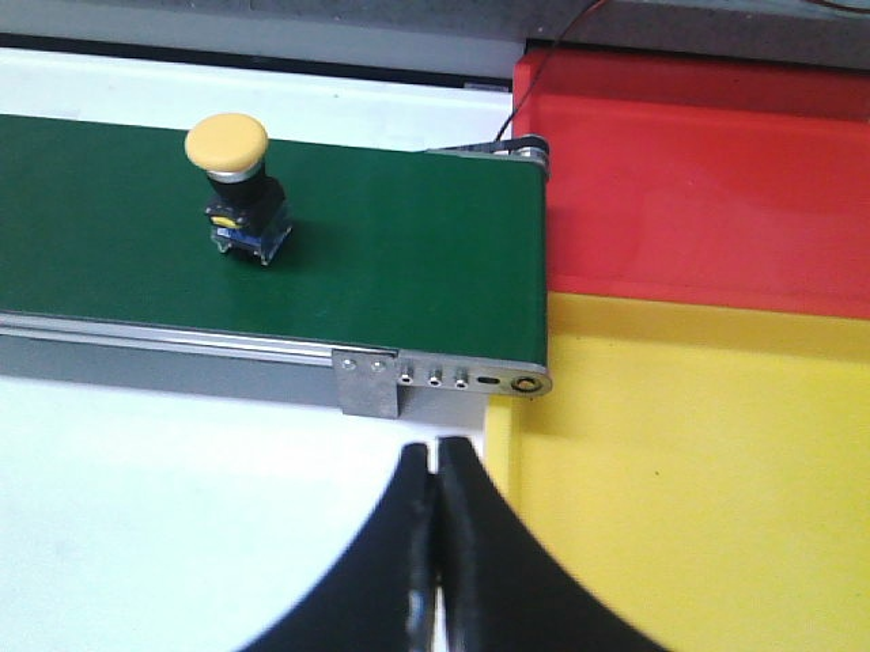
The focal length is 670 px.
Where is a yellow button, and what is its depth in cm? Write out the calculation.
Position in the image: (227, 141)
Opposite edges: (185, 142), (267, 142)
Apparent span = 267 - 185 = 82 px
Physical span ≈ 3.6 cm
Distance = focal length · physical span / apparent span = 670 · 3.6 / 82 = 29.4 cm
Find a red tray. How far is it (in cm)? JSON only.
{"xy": [711, 179], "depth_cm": 51.9}
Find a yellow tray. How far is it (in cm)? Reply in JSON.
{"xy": [689, 467], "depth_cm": 37.9}
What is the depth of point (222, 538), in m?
0.353
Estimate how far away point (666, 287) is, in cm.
41.7
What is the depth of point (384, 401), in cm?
37.7
